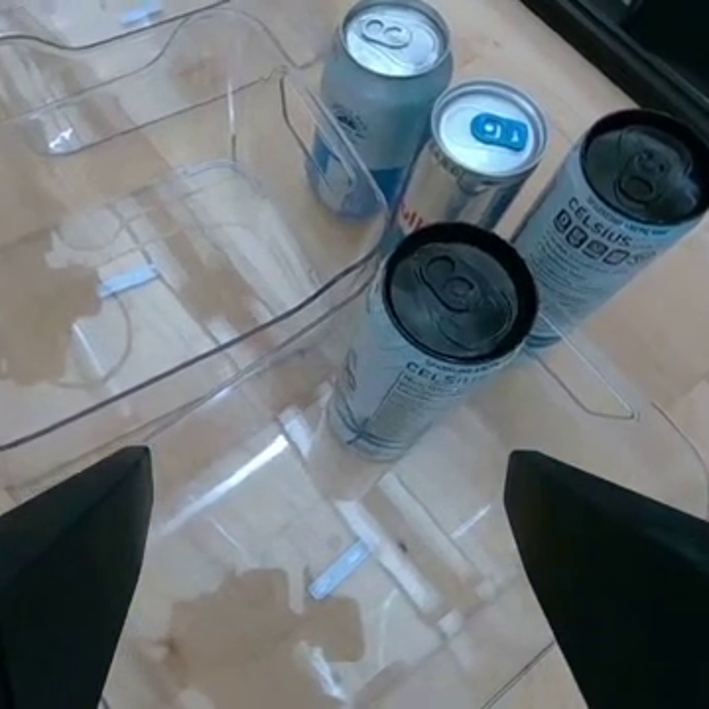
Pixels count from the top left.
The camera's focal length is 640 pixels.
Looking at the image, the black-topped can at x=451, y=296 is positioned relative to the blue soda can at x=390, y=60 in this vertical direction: down.
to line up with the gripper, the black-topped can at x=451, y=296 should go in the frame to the left.
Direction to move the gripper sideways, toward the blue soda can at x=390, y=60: right.
